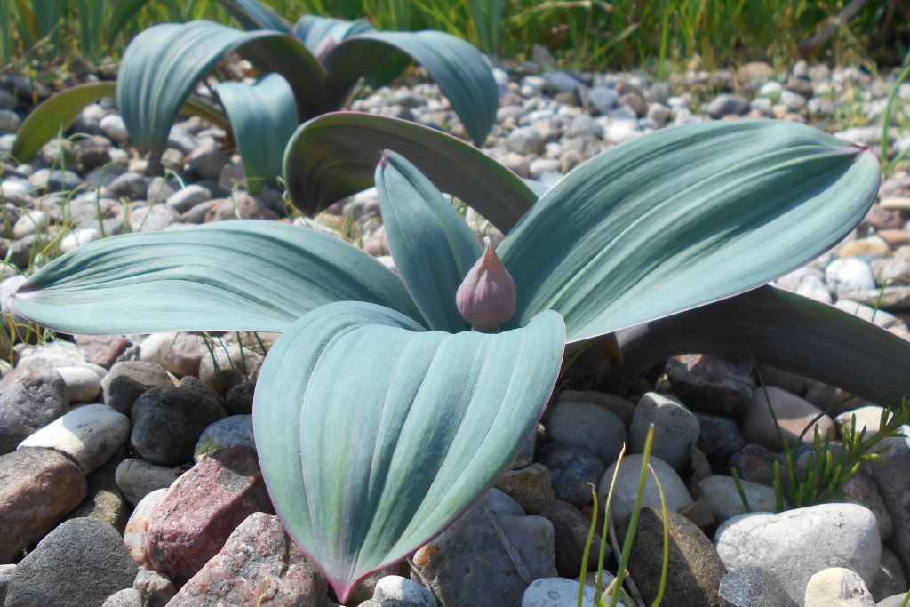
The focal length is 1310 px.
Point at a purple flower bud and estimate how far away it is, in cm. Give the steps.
Location: (487, 293)
Endpoints: (483, 332), (489, 239)
Size in the image = √((489 - 483)² + (332 - 239)²) = 93 px
Actual size ≈ 3.2 cm
Distance = focal length · actual size / size in the image = 1310 · 3.2 / 93 = 45.1 cm
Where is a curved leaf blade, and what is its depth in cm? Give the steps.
Location: (204, 280)
Endpoints: (16, 294), (393, 272)
Size in the image = √((393 - 16)² + (294 - 272)²) = 378 px
Actual size ≈ 13.6 cm
Distance = focal length · actual size / size in the image = 1310 · 13.6 / 378 = 47.1 cm
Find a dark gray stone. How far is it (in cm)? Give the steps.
Location: (171, 424)
Endpoints: (133, 448), (213, 399)
Size in the image = √((213 - 133)² + (448 - 399)²) = 94 px
Actual size ≈ 3.6 cm
Distance = focal length · actual size / size in the image = 1310 · 3.6 / 94 = 50.2 cm
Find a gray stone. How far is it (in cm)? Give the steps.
Location: (83, 435)
Endpoints: (19, 443), (128, 429)
Size in the image = √((128 - 19)² + (443 - 429)²) = 110 px
Actual size ≈ 4.2 cm
Distance = focal length · actual size / size in the image = 1310 · 4.2 / 110 = 50.0 cm
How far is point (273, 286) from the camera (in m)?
0.478
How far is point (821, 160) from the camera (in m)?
0.456
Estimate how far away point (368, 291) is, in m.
0.492
